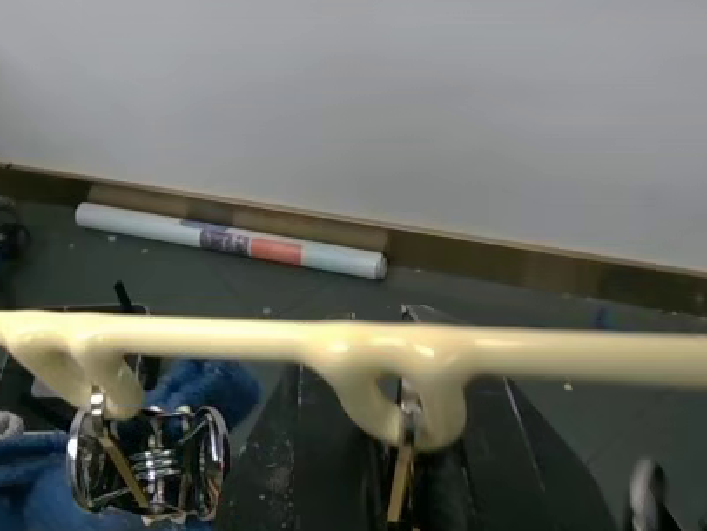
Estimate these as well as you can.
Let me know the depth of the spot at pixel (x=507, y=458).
Roughly 69 mm from the viewpoint.

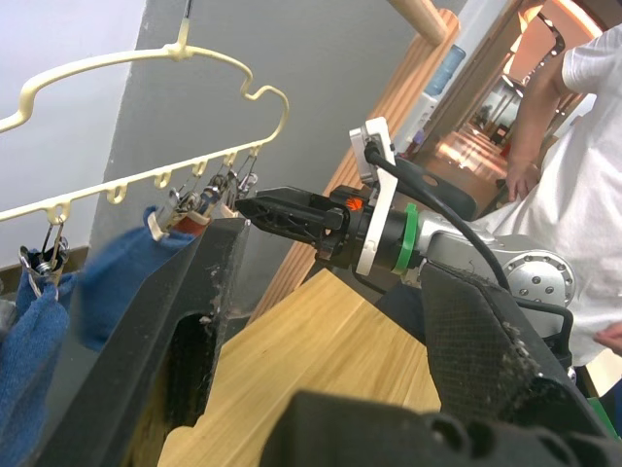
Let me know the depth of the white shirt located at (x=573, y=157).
Roughly 719 mm from the viewpoint.

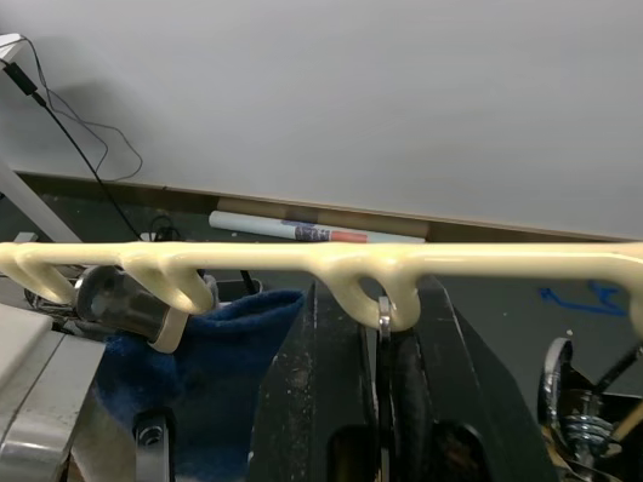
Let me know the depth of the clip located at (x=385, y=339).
Roughly 72 mm from the viewpoint.

